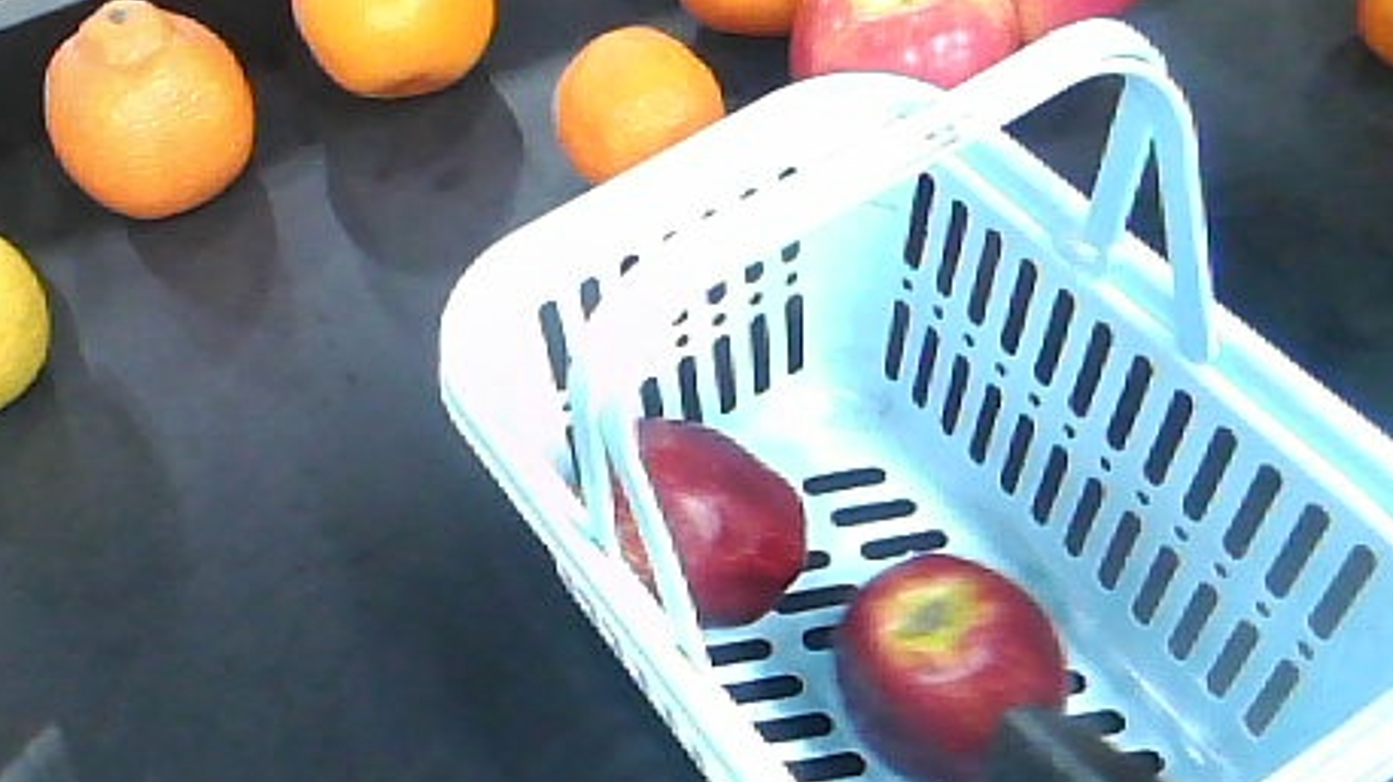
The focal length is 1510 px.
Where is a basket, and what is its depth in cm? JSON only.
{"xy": [853, 278], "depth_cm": 55.8}
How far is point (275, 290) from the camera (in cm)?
69.1
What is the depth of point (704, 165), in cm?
49.4
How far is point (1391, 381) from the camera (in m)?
0.583
